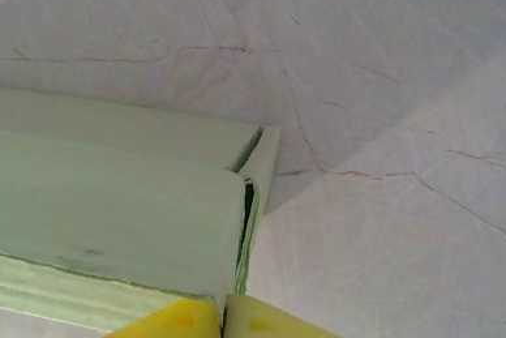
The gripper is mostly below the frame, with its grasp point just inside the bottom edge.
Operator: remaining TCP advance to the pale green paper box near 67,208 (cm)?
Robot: Around 2 cm to go.
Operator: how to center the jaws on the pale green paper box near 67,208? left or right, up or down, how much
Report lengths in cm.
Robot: Needs 3 cm to the left and 1 cm up to point at the pale green paper box near 67,208.
